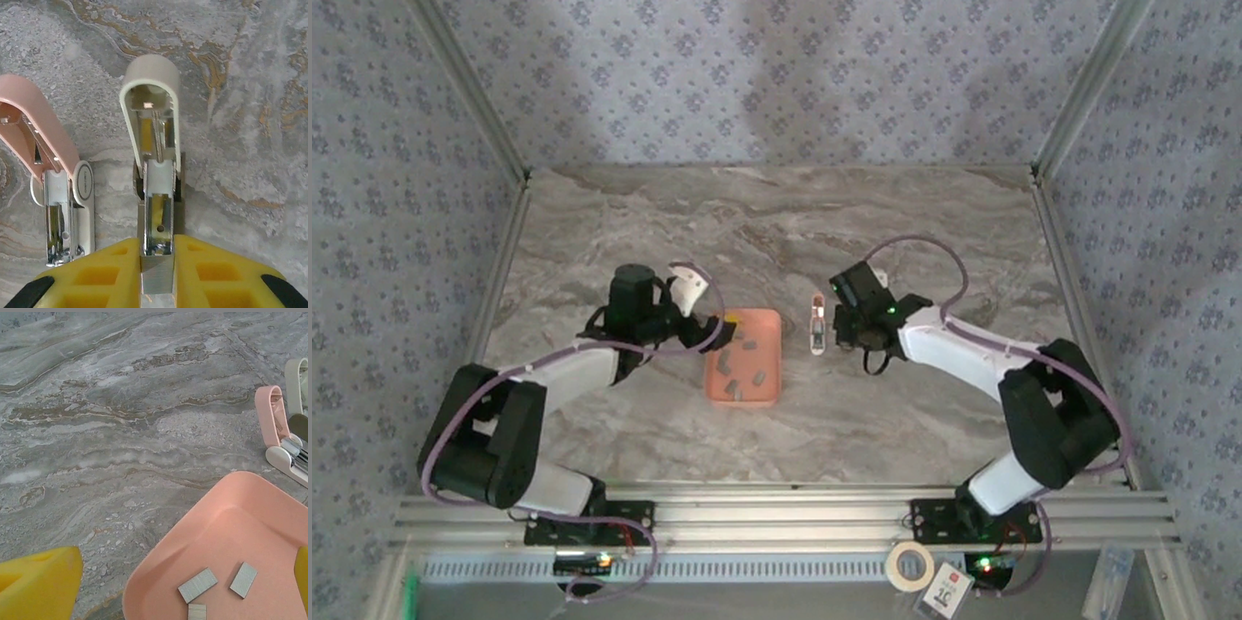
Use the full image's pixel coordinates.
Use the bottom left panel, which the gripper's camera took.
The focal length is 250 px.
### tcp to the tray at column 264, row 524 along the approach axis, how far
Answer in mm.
102 millimetres

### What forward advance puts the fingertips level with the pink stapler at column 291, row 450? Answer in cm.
15.4 centimetres

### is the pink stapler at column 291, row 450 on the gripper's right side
yep

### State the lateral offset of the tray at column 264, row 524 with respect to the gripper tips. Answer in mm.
right 65 millimetres

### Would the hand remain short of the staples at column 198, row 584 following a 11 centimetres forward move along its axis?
nope

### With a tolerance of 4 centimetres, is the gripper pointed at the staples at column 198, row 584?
nope

